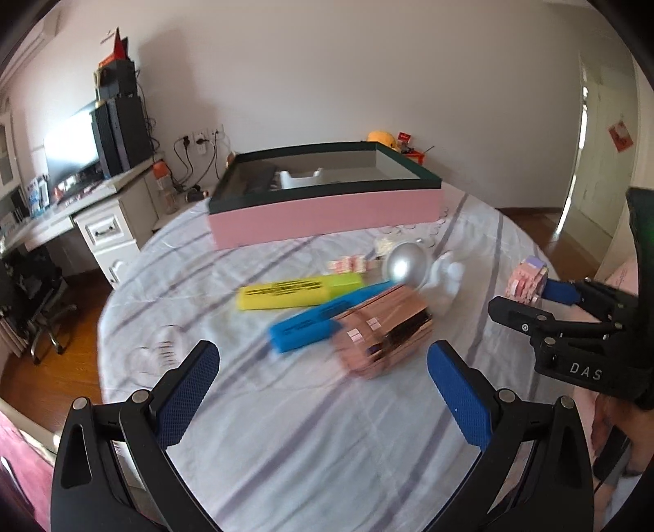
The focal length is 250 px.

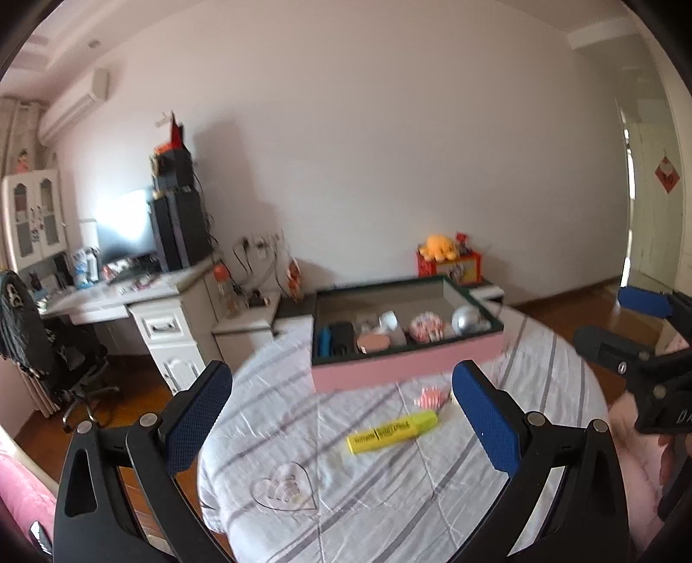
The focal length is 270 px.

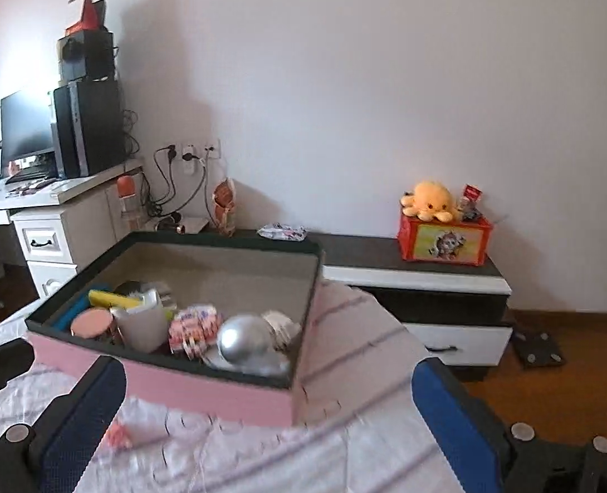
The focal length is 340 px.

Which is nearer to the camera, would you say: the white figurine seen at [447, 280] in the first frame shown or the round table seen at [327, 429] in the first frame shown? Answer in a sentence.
The round table is in front.
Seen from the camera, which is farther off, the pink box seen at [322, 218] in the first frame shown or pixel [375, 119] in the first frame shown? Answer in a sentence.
I think pixel [375, 119] in the first frame shown.
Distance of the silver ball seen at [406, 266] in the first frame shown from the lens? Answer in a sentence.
I'd estimate 18.9 centimetres.
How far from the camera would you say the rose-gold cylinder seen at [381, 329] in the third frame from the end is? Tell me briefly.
13.3 centimetres.
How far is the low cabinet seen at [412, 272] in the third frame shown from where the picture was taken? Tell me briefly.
Close to 111.5 centimetres.
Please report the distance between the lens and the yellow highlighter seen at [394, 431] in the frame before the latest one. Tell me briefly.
About 25.1 centimetres.
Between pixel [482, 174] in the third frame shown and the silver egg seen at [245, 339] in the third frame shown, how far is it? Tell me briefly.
Looks like 129.9 centimetres.
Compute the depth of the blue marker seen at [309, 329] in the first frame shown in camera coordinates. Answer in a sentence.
I'd estimate 16.9 centimetres.
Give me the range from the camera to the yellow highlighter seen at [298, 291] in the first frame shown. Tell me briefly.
About 19.9 centimetres from the camera.
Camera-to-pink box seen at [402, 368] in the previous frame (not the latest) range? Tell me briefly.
About 33.5 centimetres from the camera.
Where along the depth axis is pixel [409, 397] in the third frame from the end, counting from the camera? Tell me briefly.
About 13.3 centimetres from the camera.
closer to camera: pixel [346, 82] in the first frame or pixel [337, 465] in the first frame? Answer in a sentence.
Pixel [337, 465] in the first frame is the nearer one.
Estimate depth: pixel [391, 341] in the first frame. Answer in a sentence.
It's roughly 13.1 centimetres from the lens.
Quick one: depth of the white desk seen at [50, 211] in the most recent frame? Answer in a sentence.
I'd say 90.0 centimetres.
